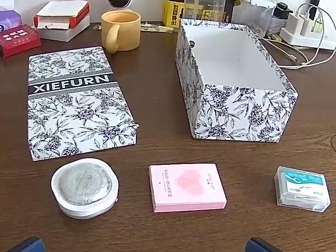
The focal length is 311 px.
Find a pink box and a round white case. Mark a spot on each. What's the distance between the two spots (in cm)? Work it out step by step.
Pink box: pixel (187, 187), depth ≈ 39.0 cm
Round white case: pixel (84, 188), depth ≈ 36.2 cm
Offset across the image ≈ 12.4 cm
Depth offset = 39.0 - 36.2 = 2.8 cm
Distance = sqrt(offset across the image^2 + depth offset^2) = sqrt(12.4^2 + 2.8^2) = 12.7 cm
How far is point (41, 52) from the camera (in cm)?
67.0
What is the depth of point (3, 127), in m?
0.482
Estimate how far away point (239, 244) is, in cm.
35.5
